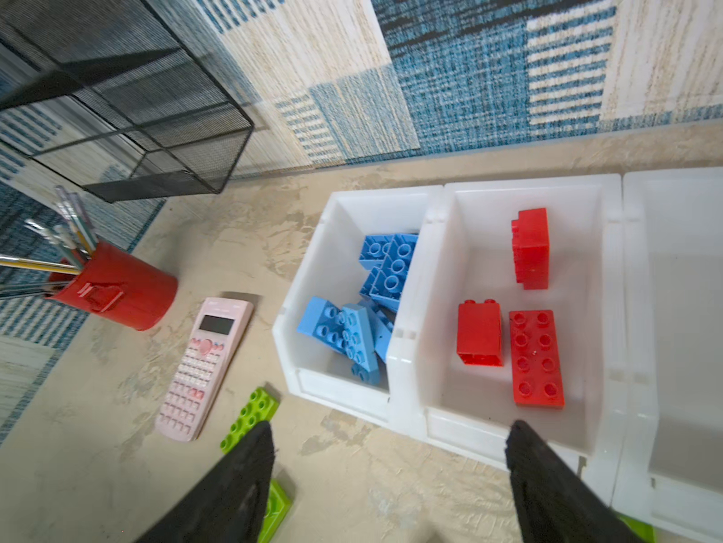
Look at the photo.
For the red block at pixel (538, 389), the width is 3.2 cm.
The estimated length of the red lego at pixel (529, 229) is 6.6 cm.
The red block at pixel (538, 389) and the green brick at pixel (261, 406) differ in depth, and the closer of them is the red block.
